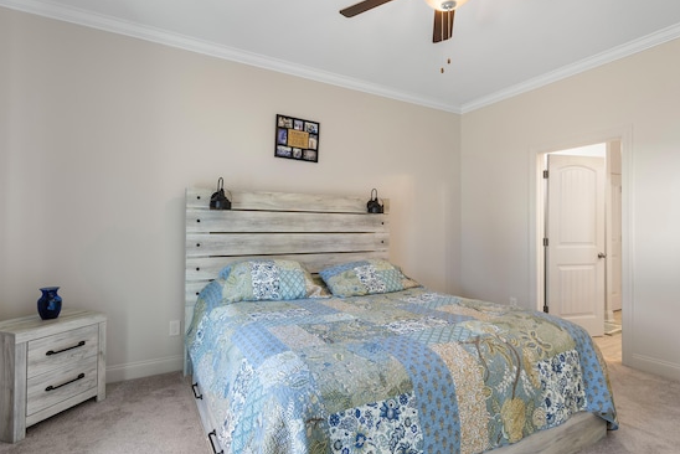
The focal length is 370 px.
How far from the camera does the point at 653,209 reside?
282cm

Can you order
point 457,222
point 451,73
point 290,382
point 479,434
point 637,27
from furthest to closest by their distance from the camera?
1. point 457,222
2. point 451,73
3. point 637,27
4. point 479,434
5. point 290,382

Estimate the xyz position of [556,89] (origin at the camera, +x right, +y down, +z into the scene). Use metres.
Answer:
(2.05, -1.29, 3.48)

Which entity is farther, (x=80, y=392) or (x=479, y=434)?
(x=80, y=392)

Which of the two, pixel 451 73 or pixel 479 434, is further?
pixel 451 73

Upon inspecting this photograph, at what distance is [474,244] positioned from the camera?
421 cm

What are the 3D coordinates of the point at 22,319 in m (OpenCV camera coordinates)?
(-1.86, 0.55, 2.15)

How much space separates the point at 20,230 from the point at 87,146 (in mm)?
680

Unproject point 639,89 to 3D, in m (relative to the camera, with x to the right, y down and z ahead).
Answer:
(2.39, -1.09, 2.92)

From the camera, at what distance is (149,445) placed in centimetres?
185

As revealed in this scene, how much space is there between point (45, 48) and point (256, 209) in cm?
171

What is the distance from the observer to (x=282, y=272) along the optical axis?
2616mm

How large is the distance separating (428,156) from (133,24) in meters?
2.95

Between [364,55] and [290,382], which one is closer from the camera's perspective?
[290,382]

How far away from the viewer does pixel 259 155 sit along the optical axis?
125 inches

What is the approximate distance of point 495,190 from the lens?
4.02m

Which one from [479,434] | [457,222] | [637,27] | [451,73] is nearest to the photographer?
[479,434]

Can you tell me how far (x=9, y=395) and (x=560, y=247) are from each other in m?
4.48

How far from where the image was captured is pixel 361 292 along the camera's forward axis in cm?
273

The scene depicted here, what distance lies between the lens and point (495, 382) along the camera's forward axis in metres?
1.50

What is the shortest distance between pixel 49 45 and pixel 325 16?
1.85m

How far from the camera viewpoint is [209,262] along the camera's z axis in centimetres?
279

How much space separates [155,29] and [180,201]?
1272mm
